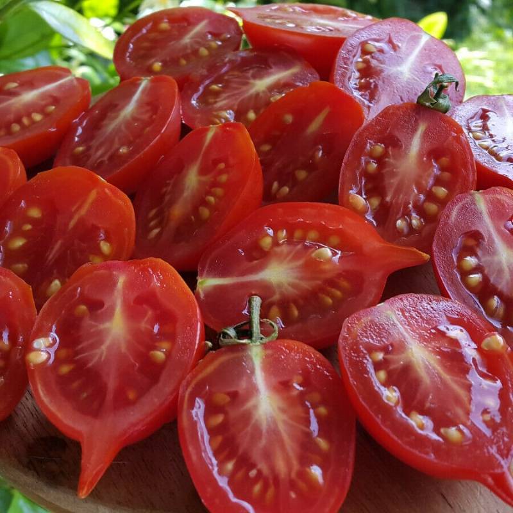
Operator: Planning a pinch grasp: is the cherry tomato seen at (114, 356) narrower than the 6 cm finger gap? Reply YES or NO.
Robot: YES
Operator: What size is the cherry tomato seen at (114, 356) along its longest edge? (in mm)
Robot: Estimated 42 mm.
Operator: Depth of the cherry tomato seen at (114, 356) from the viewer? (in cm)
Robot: Roughly 16.6 cm from the viewpoint.
